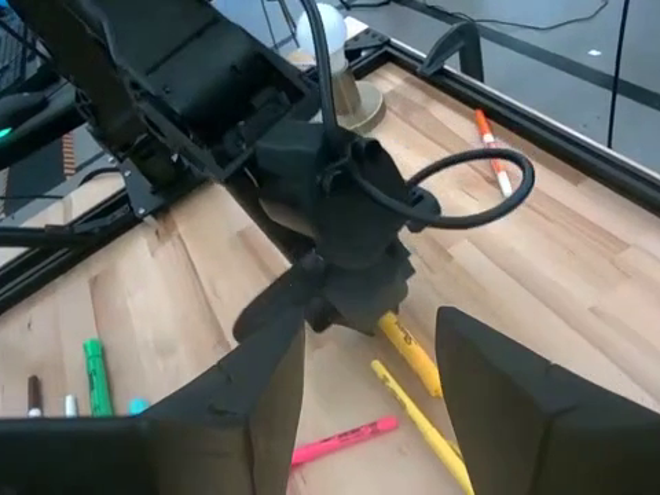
Query: please estimate depth for point (286, 125)
[inches]
Result: 9.8 inches
Query: For this image, is the camera closer to point (321, 182) or not, when compared with point (319, 461)?
Result: yes
Query: Looking at this photo, what's the depth of point (514, 58)? [inches]
Result: 75.5 inches
